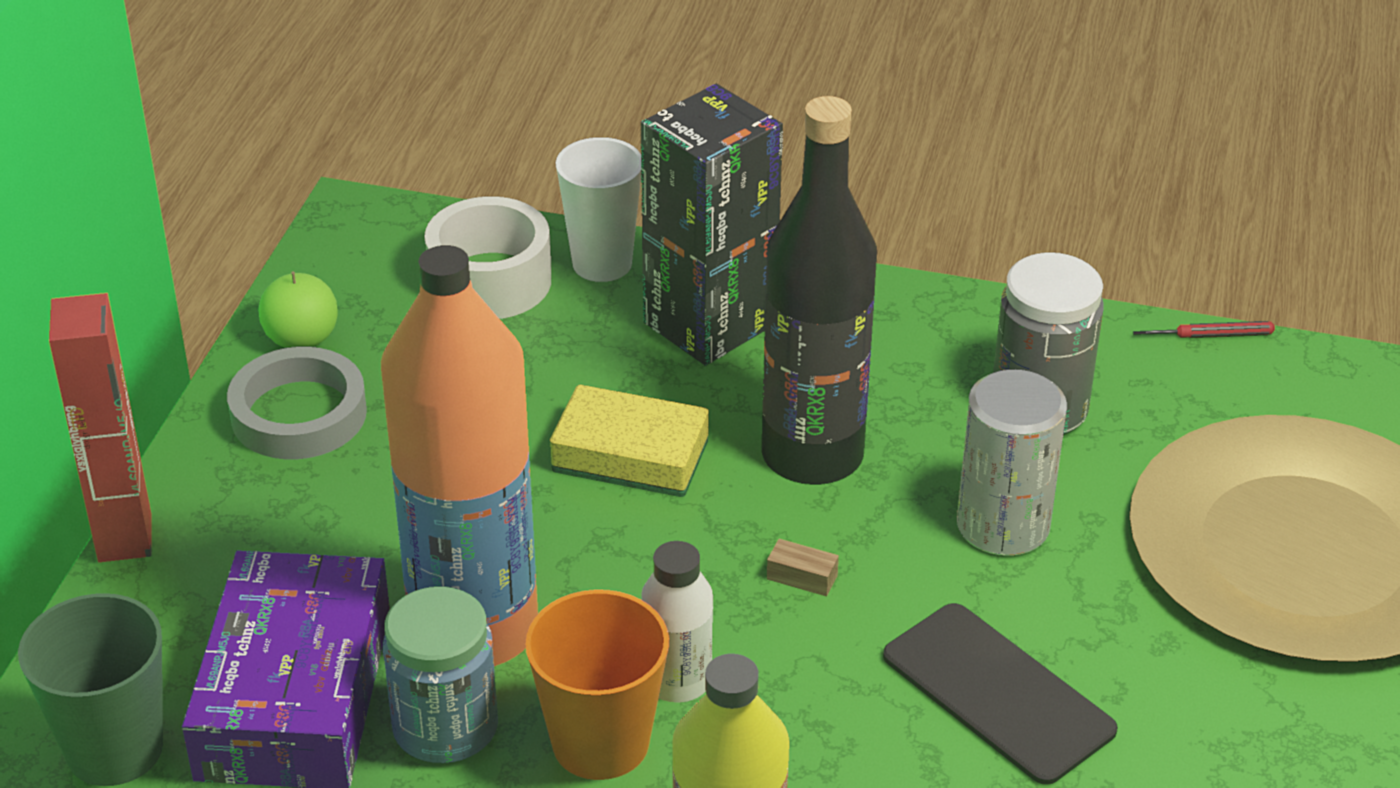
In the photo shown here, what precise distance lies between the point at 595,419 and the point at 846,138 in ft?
0.996

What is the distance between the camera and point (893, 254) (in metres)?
3.522

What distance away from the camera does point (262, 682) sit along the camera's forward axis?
5.035ft

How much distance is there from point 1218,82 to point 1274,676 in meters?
2.397

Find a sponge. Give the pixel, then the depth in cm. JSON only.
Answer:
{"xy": [629, 440], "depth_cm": 174.3}

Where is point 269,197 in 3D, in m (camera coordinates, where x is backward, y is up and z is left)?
(-3.623, 0.294, 0.645)

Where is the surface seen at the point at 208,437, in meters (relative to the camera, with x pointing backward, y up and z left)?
(-1.792, -0.032, 0.364)

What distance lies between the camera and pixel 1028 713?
1.578 meters

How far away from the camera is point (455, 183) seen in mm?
3652

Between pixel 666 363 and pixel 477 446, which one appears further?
pixel 666 363

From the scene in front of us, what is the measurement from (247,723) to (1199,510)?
0.686 metres

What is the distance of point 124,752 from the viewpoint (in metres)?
1.518

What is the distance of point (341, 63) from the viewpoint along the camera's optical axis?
12.796ft

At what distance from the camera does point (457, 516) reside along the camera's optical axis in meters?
1.524

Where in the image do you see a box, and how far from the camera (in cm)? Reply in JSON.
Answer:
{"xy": [101, 426], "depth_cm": 161.3}

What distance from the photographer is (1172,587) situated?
65.16 inches

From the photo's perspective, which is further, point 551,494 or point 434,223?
point 434,223

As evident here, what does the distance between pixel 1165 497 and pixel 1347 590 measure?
5.61 inches

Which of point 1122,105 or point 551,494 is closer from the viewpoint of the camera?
point 551,494
